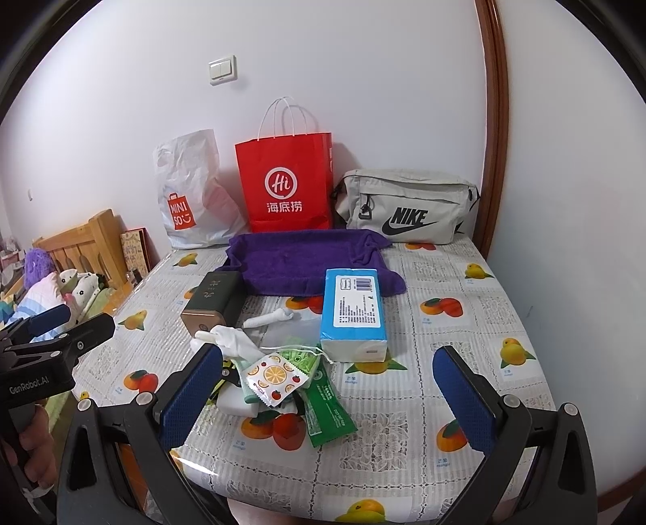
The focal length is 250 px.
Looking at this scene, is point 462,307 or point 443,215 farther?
point 443,215

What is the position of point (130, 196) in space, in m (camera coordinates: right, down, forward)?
(-0.814, -0.321, 0.745)

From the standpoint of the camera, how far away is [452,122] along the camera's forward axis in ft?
1.834

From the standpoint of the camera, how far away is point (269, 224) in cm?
66.6

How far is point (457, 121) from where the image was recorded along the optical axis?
1.821 ft

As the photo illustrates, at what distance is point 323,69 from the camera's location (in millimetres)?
513

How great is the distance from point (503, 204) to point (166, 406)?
0.839 meters

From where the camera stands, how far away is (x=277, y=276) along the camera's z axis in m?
0.523

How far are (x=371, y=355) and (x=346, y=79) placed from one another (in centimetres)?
67.6

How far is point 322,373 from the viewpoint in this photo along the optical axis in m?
0.323

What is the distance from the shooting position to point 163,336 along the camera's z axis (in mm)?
387

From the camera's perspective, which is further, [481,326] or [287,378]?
[481,326]

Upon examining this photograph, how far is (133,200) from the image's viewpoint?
0.757 m

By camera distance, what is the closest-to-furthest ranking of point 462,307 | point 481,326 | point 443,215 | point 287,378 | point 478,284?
point 287,378 → point 481,326 → point 462,307 → point 478,284 → point 443,215

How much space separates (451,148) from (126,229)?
1304mm

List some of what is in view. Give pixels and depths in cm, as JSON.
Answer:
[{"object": "dark tin", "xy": [212, 301], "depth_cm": 37.5}, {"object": "fruit-print face mask", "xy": [274, 377], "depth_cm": 28.2}, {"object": "purple towel", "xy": [306, 258], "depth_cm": 58.0}, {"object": "blue tissue pack", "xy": [353, 311], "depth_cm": 35.3}]

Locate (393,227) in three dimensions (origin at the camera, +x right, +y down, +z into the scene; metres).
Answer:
(0.163, -0.116, 0.601)

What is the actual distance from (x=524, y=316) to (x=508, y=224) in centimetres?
27.1
